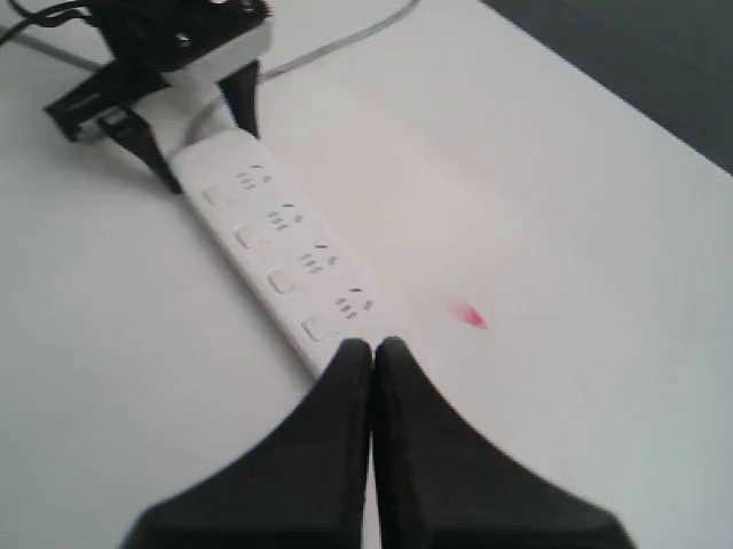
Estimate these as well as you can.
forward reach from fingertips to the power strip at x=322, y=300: 26 cm
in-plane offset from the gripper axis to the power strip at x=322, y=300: 3 cm left, then 10 cm down
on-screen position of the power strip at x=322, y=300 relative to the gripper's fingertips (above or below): above
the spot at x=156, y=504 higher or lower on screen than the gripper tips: lower
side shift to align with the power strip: 3 cm left
